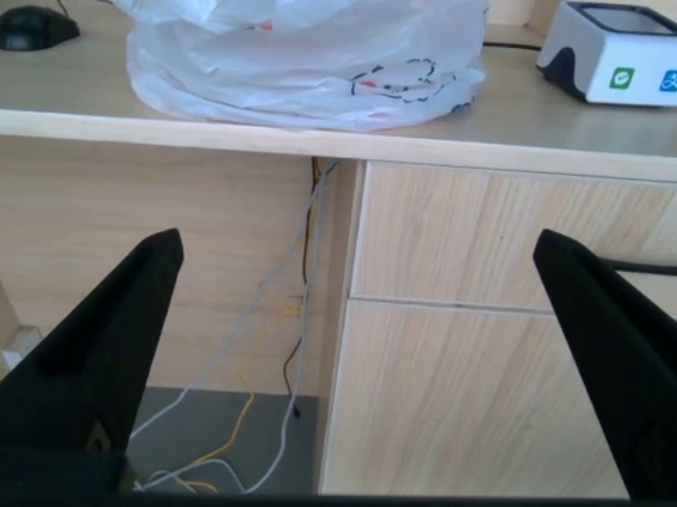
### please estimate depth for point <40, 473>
61 mm

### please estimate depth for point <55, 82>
351 mm

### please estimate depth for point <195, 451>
1030 mm

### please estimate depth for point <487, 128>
322 mm

